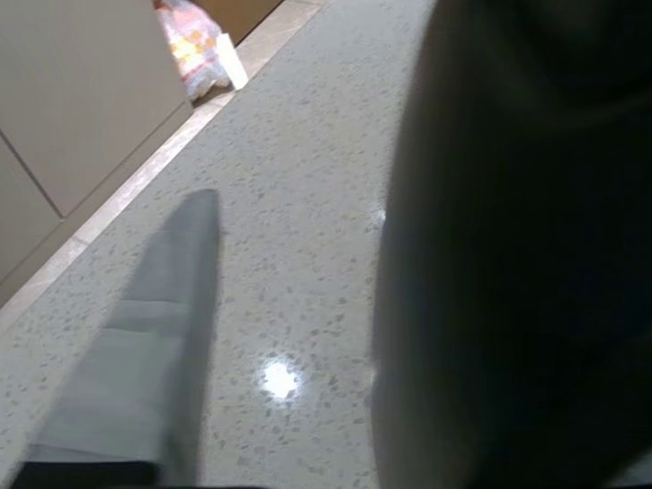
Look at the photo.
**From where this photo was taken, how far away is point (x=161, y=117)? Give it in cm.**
171.4

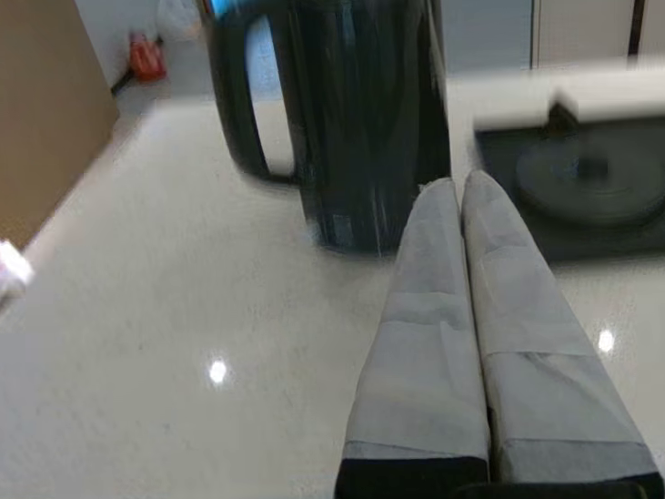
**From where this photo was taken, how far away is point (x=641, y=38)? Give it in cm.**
190.7

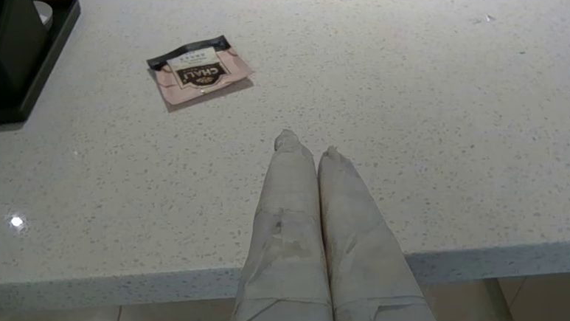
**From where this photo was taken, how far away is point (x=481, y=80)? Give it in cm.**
46.2

